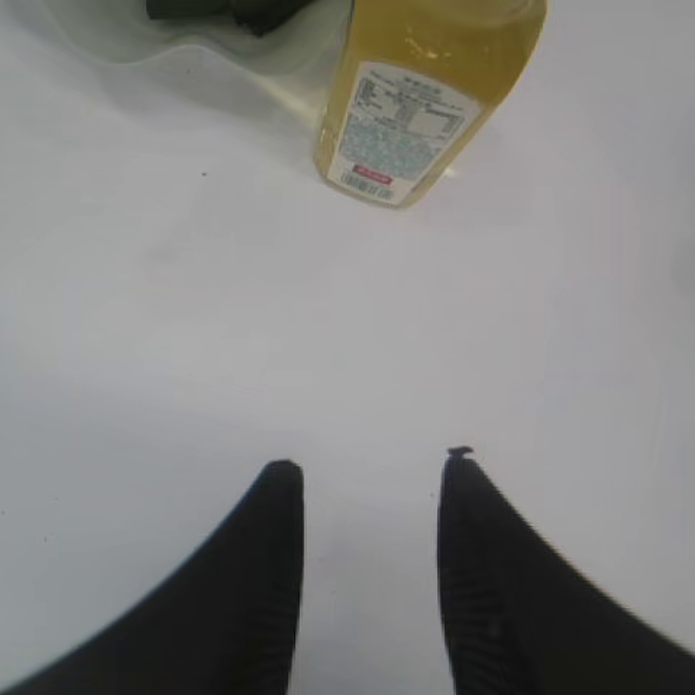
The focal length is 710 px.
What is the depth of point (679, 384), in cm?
36.6
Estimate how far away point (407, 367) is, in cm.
34.1
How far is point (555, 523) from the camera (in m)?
0.346
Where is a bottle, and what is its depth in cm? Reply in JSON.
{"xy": [427, 65], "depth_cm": 22.2}
